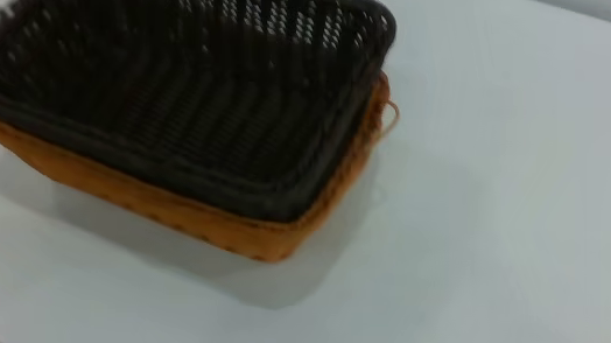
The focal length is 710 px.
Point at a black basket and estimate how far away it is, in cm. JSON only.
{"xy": [183, 72], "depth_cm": 65.7}
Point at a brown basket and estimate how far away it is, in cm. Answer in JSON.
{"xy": [219, 224], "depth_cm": 51.7}
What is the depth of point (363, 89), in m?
0.52
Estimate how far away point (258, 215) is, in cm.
48.6
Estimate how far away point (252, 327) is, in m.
0.53
